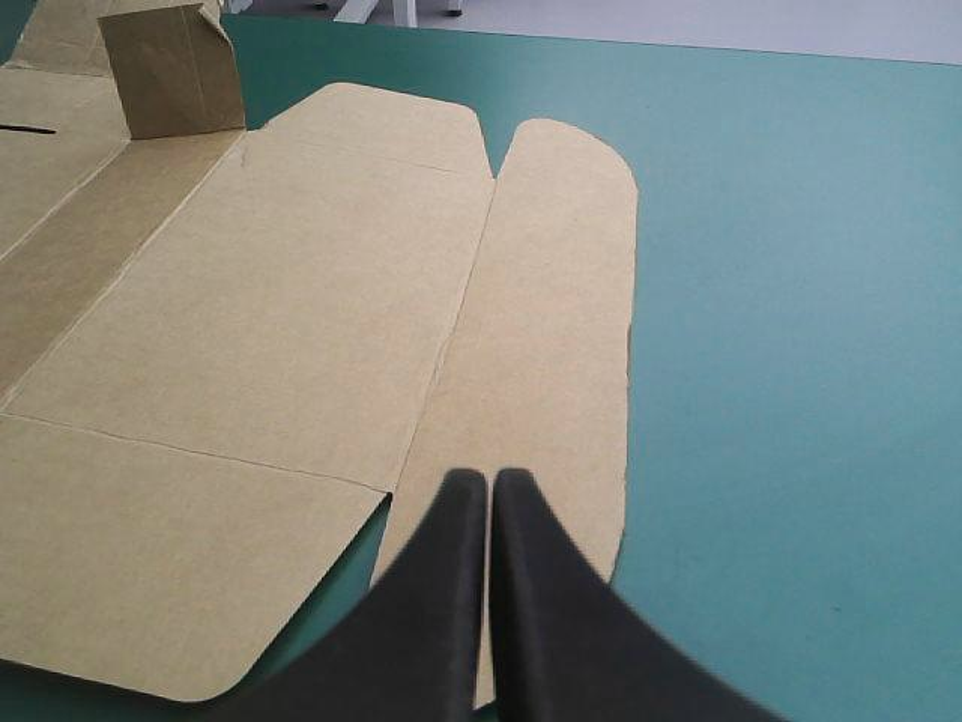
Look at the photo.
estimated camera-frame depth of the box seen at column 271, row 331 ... 39.6 cm
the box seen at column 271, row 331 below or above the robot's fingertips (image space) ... above
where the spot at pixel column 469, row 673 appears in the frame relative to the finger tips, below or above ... below
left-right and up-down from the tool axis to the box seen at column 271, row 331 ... left by 11.3 cm and down by 7.0 cm
